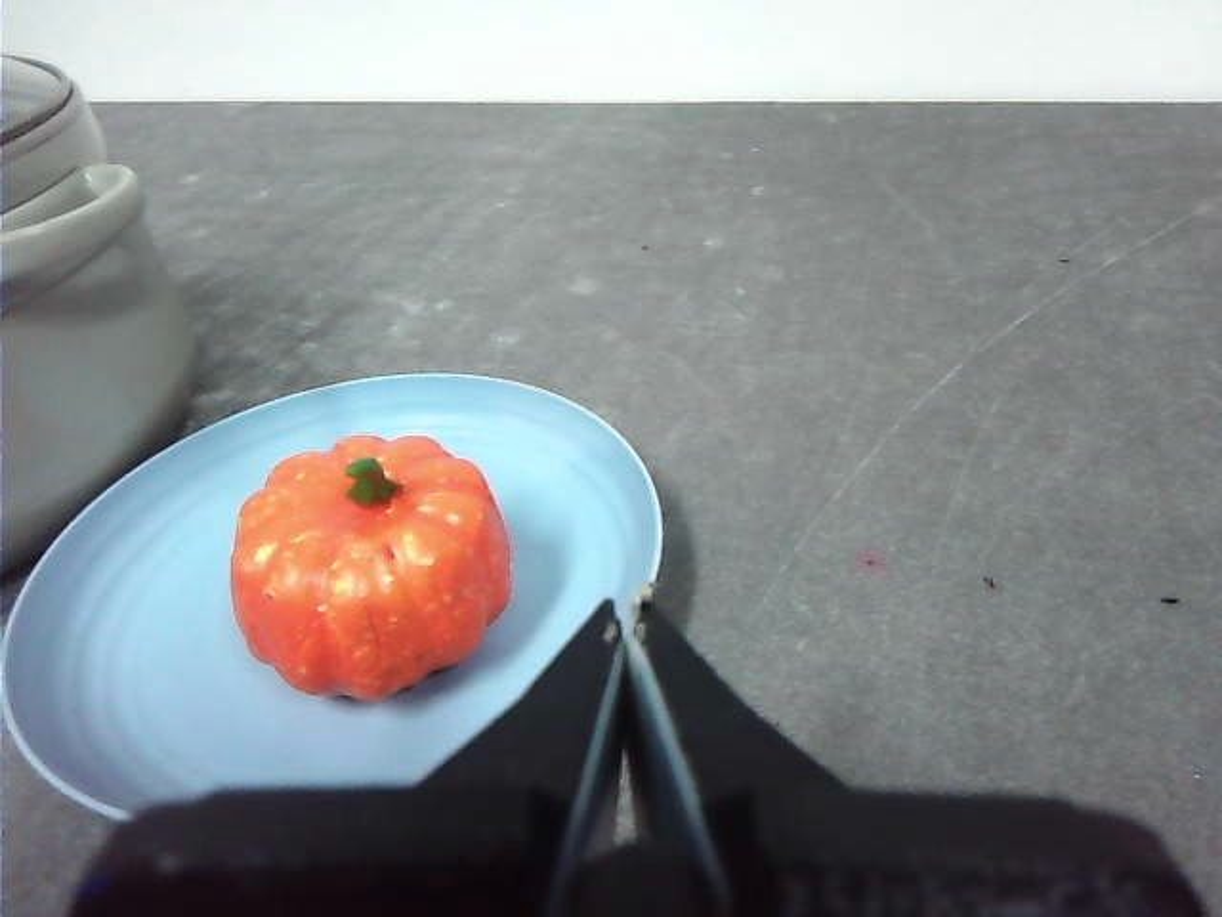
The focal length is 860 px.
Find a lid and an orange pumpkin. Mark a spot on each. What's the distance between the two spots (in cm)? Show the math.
Lid: at (41, 104), depth ≈ 29.3 cm
Orange pumpkin: at (371, 549), depth ≈ 22.9 cm
Offset across the image ≈ 19.6 cm
Depth offset = 29.3 - 22.9 = 6.4 cm
Total distance = √(offset across the image² + depth offset²) = √(19.6² + 6.4²) = 20.6 cm
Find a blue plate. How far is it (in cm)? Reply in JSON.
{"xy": [142, 705], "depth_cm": 25.5}
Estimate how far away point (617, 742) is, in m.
0.11
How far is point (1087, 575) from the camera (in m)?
0.28
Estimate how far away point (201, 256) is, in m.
0.53
